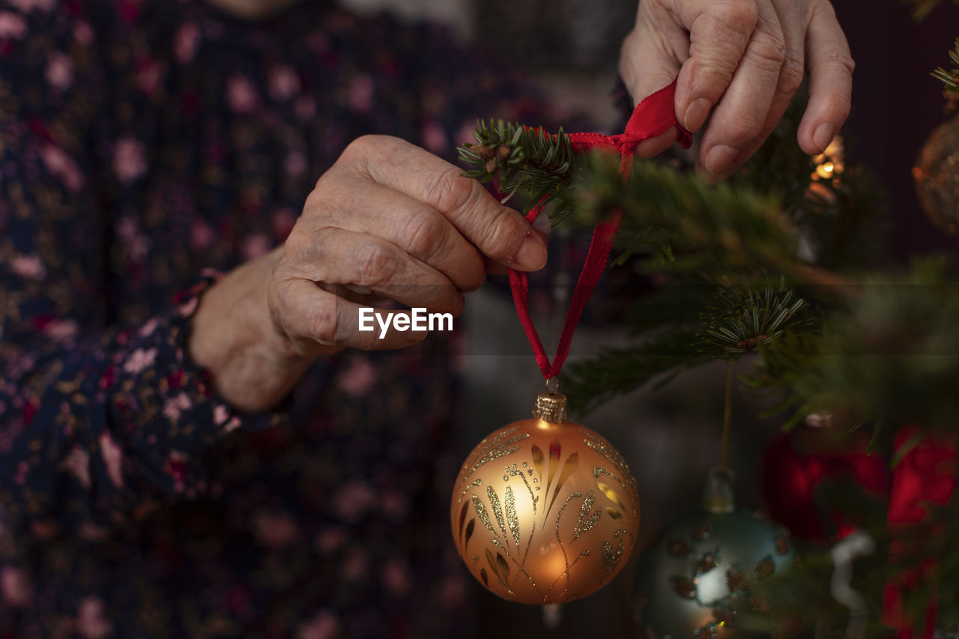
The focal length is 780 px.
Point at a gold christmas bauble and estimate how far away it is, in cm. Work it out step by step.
Location: (544, 509)
Edges: (533, 602), (557, 393)
Size in pixels = √((557 − 533)² + (602 − 393)²) = 210 px
True size ≈ 7.3 cm
Distance from the camera = focal length × true size / size in pixels = 780 × 7.3 / 210 = 27.1 cm
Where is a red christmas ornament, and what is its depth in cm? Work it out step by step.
Location: (808, 480)
Edges: (763, 496), (885, 461)
Size in pixels = √((885 − 763)² + (496 − 461)²) = 127 px
True size ≈ 6.3 cm
Distance from the camera = focal length × true size / size in pixels = 780 × 6.3 / 127 = 38.7 cm
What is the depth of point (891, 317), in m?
0.167
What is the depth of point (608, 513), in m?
0.270
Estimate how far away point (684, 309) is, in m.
0.343
